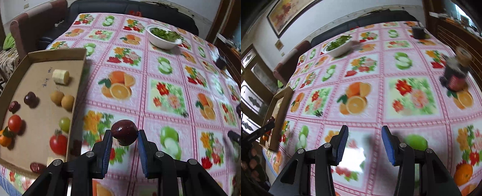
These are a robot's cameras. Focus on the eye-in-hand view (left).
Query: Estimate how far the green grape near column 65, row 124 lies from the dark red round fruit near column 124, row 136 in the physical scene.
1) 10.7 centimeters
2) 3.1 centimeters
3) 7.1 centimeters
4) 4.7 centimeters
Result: 1
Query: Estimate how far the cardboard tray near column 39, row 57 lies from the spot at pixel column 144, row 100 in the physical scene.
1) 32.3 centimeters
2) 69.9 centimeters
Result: 1
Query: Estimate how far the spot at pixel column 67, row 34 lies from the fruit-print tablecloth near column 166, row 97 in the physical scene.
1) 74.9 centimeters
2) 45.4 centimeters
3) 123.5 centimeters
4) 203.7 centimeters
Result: 2
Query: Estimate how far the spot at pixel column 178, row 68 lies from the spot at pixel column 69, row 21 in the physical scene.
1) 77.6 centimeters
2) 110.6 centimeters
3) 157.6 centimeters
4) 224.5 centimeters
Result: 3
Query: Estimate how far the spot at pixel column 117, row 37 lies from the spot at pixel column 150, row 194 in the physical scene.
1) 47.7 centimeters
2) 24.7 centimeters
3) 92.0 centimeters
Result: 1
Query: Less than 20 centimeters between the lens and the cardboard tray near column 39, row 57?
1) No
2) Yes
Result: 1
